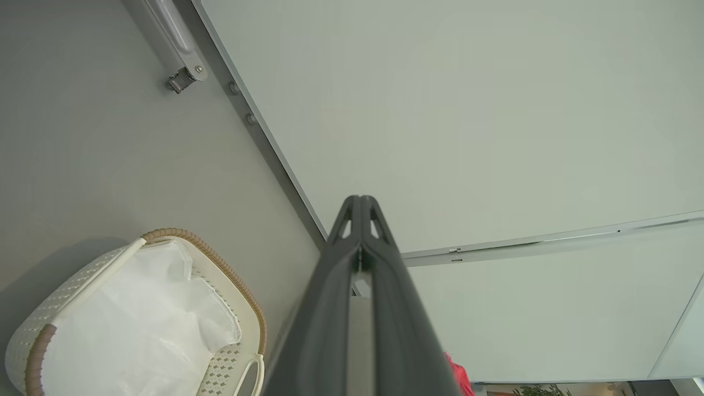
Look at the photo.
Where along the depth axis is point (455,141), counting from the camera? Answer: About 70.7 cm
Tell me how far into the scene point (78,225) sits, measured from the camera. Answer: About 39.4 cm
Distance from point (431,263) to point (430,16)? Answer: About 74.4 cm
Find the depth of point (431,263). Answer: About 96.9 cm
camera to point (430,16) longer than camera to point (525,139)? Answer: Nope
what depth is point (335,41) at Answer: About 61.5 cm
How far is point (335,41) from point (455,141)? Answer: About 38.7 cm
